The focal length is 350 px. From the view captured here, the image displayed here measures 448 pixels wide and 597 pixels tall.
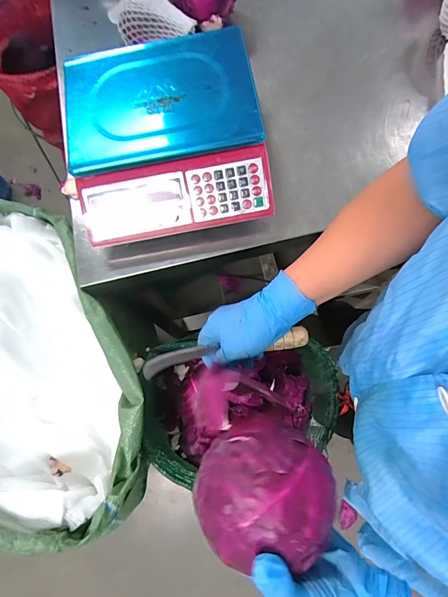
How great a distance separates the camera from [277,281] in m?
0.387

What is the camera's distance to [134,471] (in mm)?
549

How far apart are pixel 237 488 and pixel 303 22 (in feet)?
2.833

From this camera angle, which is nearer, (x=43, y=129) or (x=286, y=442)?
(x=286, y=442)

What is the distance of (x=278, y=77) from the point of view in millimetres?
669

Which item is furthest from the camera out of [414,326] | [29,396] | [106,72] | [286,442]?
[29,396]

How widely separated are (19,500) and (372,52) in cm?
95.2

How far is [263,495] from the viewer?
261mm

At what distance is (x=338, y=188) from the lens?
59.3cm

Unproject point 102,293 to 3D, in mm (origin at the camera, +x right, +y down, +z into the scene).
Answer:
(-231, -10, 662)

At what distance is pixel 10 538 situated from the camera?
0.454 meters

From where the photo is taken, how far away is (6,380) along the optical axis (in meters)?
0.602

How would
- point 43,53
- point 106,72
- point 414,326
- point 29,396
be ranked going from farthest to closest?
point 43,53
point 29,396
point 106,72
point 414,326

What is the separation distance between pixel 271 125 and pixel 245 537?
0.625m

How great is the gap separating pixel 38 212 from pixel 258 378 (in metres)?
0.537

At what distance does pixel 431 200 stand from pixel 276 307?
0.171m

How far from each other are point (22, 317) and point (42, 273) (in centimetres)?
8.6

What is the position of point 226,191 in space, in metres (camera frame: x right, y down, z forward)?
(0.003, -0.167, 0.541)

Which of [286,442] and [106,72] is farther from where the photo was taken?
[106,72]

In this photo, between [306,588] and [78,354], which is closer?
[306,588]

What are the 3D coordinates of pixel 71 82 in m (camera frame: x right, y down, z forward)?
(-0.247, -0.350, 0.562)

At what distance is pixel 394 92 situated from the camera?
2.095ft

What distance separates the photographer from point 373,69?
0.643 meters
